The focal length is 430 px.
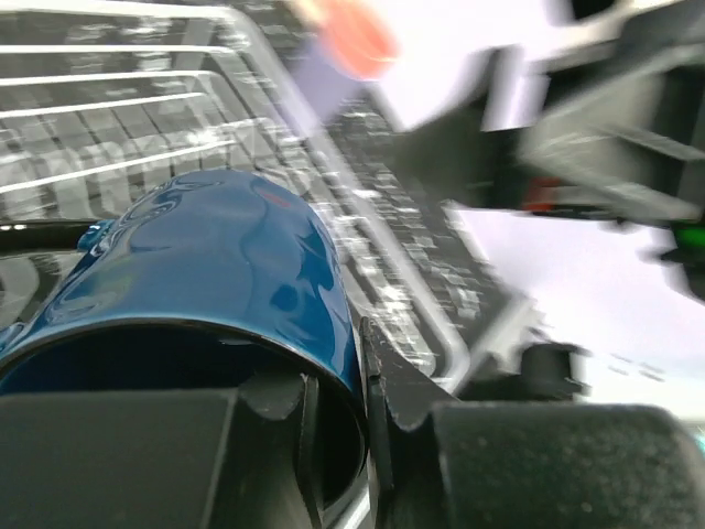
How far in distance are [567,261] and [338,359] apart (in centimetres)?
74.4

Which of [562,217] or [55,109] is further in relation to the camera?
[55,109]

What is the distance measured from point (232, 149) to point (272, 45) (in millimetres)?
233

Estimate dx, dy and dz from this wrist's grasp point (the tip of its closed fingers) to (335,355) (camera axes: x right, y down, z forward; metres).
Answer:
(-0.002, 0.000, -0.055)

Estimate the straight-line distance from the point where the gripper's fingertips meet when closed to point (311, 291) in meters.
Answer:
0.05

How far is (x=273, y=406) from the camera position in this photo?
70 mm

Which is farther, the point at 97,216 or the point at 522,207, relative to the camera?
the point at 97,216

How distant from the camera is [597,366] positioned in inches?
30.71

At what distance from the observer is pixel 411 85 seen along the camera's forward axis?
782mm

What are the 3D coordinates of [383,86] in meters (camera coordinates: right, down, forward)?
(0.057, -0.346, 0.812)

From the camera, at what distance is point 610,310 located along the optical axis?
2.391ft

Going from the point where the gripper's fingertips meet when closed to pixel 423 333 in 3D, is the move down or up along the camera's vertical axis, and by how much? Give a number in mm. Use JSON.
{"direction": "down", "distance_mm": 67}

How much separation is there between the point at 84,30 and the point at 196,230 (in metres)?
0.47

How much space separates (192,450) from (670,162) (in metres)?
0.20

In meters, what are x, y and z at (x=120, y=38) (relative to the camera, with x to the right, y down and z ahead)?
(-0.252, -0.249, 0.459)

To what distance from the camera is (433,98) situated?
769 millimetres

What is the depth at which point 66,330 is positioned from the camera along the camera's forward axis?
78mm

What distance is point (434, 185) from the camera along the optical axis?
9.81 inches

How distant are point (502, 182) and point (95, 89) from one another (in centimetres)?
39.7

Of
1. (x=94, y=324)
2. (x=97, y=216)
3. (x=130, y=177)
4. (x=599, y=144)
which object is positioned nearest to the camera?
(x=94, y=324)

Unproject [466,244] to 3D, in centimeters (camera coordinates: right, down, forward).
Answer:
(19.4, -4.2, 74.3)

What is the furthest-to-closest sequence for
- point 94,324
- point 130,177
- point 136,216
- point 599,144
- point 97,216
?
point 130,177 > point 97,216 > point 599,144 > point 136,216 > point 94,324

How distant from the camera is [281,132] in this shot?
556mm

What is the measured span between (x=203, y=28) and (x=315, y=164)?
0.736ft

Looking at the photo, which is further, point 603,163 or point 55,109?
point 55,109

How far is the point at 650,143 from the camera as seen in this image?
0.17 meters

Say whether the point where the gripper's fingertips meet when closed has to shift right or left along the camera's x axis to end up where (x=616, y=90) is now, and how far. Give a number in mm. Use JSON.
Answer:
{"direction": "right", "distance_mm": 99}
